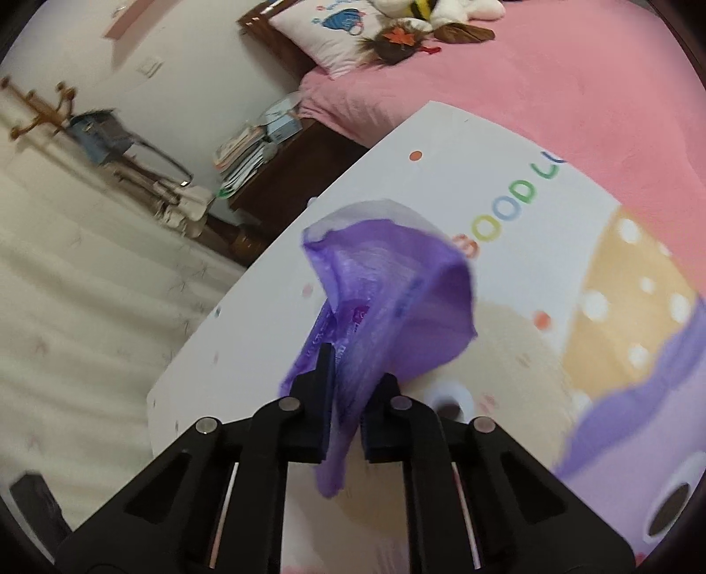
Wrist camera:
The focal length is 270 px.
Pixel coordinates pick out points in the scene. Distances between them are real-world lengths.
<question>how far away is the spot at 369,181 from the spot at 418,385</question>
<answer>18.2 cm.</answer>
<question>The spot at 300,112 from the spot at 509,228, distance?</question>
<answer>88.9 cm.</answer>
<question>How far is the spot at 474,258 from where the picture was taken?</question>
<answer>16.0 cm.</answer>
<question>dist the spot at 492,98 to the spot at 253,205?</question>
<answer>82.1 cm.</answer>
